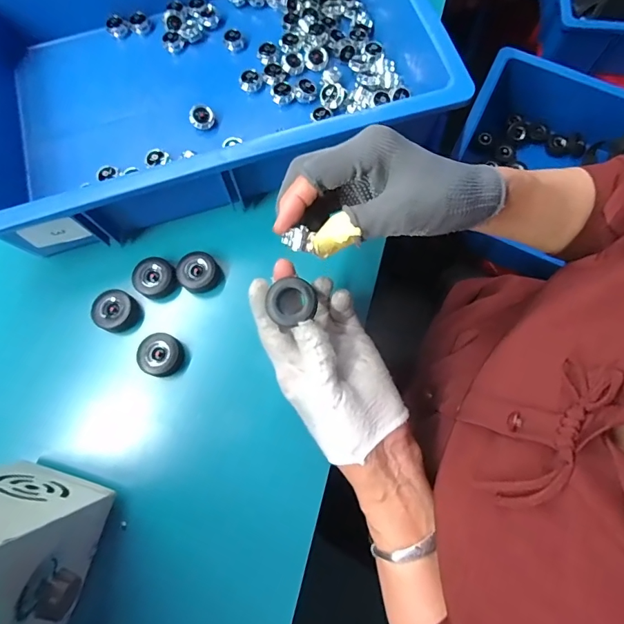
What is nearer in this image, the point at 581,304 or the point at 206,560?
the point at 581,304

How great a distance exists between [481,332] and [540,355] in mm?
124

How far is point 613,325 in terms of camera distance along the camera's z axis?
0.249 meters

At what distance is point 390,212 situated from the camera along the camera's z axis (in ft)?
0.902

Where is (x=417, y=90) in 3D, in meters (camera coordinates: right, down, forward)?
(0.109, -0.229, 0.418)

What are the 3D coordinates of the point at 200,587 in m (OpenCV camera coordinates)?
(-0.114, 0.279, 0.453)

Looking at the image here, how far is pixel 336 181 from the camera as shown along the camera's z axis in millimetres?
277

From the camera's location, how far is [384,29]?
1.460 feet

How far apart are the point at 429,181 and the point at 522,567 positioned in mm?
233

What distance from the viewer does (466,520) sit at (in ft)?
0.952

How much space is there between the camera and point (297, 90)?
43.0 cm

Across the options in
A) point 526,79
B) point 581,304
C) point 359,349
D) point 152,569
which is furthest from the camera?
point 526,79

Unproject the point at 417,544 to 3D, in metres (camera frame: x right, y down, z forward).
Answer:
(0.080, 0.173, 0.331)

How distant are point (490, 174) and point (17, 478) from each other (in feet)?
1.326

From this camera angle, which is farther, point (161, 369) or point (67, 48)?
point (67, 48)

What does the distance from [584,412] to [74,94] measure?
553 mm

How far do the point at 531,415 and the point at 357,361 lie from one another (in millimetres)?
126

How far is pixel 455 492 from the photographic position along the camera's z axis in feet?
1.000

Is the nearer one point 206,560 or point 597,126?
point 206,560

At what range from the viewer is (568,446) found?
228mm

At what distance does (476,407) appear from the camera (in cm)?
32.6

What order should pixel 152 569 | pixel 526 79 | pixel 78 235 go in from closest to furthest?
pixel 78 235, pixel 152 569, pixel 526 79

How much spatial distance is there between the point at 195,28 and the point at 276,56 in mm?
101
